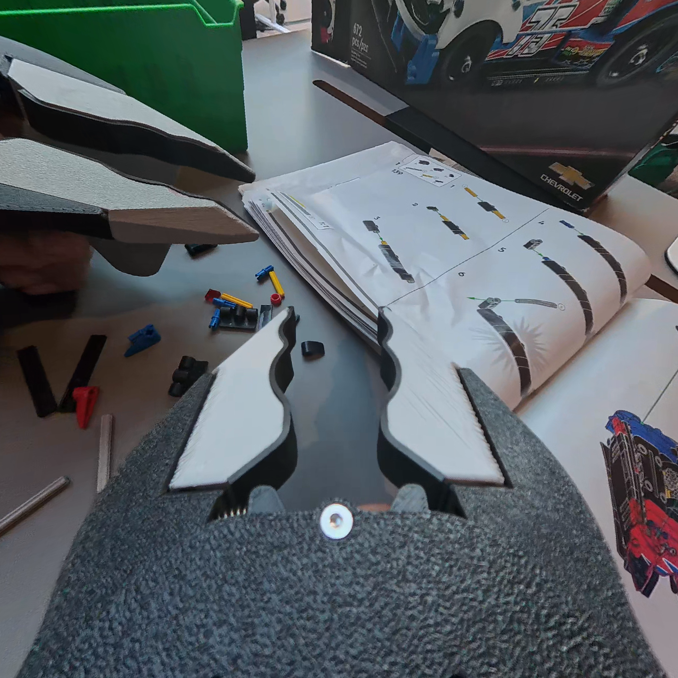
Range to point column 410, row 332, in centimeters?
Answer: 11.3 cm.
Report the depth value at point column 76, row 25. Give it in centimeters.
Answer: 17.4 cm.
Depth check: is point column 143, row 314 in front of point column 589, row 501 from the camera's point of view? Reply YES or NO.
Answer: NO.
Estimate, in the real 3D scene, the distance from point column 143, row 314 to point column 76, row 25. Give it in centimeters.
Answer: 17.8 cm.
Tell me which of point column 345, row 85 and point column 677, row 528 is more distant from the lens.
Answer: Point column 345, row 85.
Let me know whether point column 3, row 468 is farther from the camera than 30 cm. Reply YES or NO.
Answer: NO.
